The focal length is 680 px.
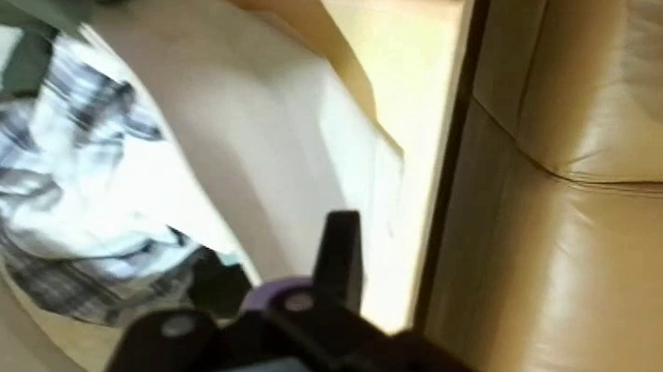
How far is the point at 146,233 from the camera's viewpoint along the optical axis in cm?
60.9

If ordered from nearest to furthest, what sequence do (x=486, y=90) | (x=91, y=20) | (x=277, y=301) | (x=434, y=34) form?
1. (x=277, y=301)
2. (x=91, y=20)
3. (x=434, y=34)
4. (x=486, y=90)

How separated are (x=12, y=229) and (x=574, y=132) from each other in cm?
62.5

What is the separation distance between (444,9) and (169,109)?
410 mm

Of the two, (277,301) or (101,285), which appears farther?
(101,285)

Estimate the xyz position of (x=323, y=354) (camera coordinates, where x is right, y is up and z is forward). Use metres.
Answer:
(-0.001, -0.025, 0.103)

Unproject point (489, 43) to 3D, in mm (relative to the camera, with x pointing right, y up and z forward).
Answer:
(253, 229, 1070)

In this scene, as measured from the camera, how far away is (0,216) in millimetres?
623

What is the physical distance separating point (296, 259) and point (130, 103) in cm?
17.5

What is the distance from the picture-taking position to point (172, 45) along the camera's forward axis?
0.451 meters

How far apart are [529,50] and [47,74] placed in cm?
61.7

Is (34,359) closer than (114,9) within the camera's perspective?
No

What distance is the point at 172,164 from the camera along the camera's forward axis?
54.1 centimetres

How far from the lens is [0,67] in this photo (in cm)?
60.1

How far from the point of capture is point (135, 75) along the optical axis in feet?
1.282

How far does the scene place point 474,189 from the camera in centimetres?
109.7

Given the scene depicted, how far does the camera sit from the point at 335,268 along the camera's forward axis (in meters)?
0.131
